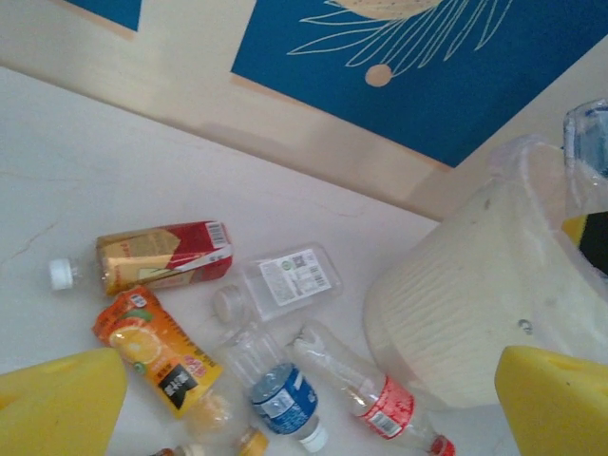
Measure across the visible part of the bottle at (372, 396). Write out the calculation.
Real size ≈ 5.8 cm
Endpoints: (357, 417), (388, 377)
Size in pixels = √((388 − 357)² + (417 − 377)²) = 51 px
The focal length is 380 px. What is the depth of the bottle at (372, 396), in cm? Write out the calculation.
Depth = focal length × real size ÷ size in pixels = 380 × 5.8 ÷ 51 = 43.2 cm
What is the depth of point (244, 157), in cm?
62.3
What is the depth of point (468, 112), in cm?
57.2
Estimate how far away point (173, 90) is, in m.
0.544
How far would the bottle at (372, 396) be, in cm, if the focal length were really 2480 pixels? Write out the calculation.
Depth = focal length × real size ÷ size in pixels = 2480 × 5.8 ÷ 51 = 282.0 cm
